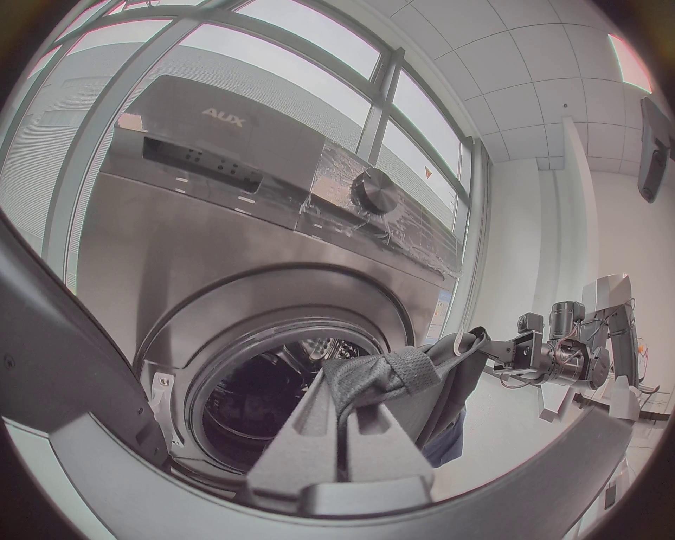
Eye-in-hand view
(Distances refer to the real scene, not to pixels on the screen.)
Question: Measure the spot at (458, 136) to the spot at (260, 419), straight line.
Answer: 310.7 cm

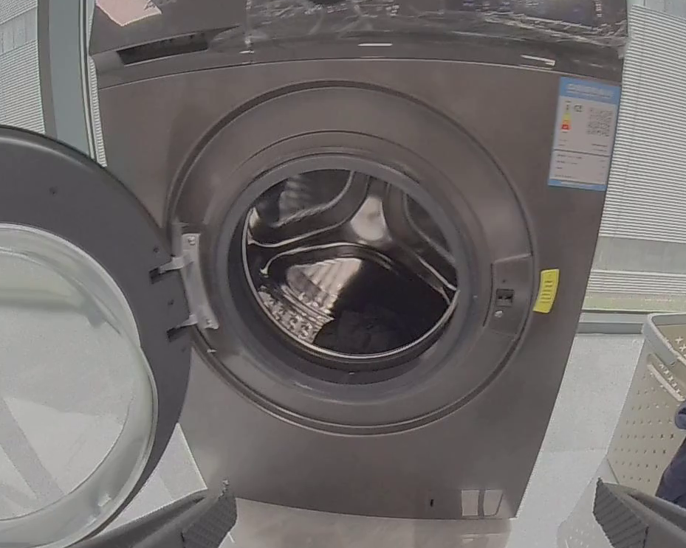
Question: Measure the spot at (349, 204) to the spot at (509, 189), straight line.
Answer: 34.9 cm

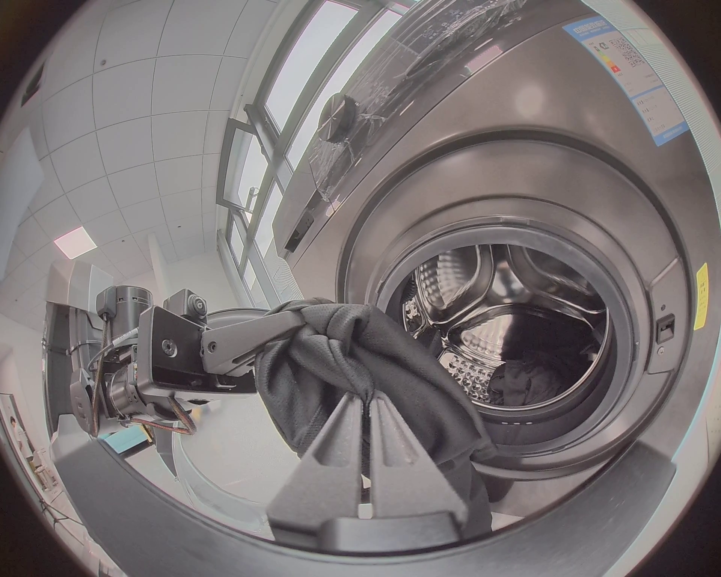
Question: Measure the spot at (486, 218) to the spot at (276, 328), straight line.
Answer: 17.5 cm

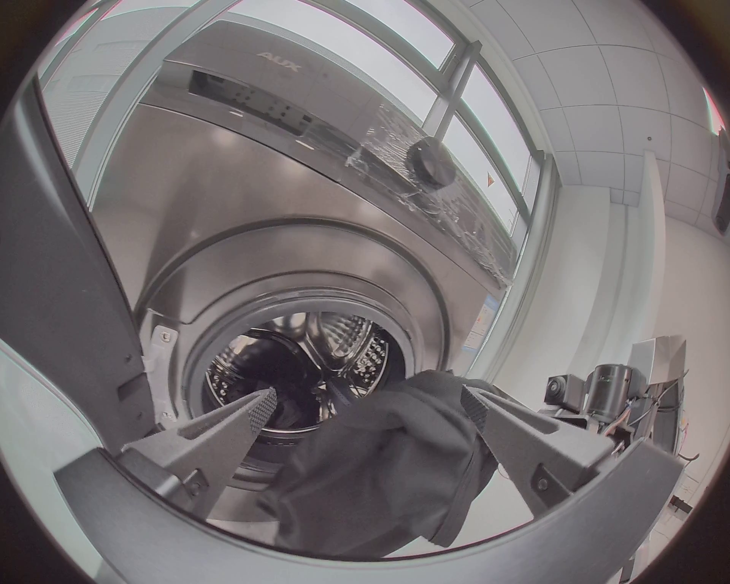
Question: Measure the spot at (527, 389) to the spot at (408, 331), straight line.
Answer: 239.6 cm

